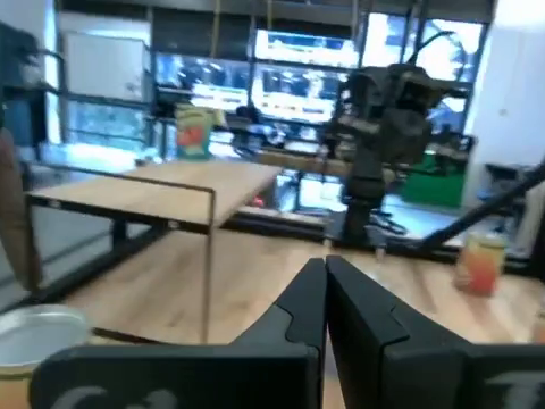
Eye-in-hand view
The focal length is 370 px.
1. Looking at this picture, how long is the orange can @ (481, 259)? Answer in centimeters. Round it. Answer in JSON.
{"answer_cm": 10}
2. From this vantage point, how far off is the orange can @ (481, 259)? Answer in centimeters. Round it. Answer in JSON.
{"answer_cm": 59}
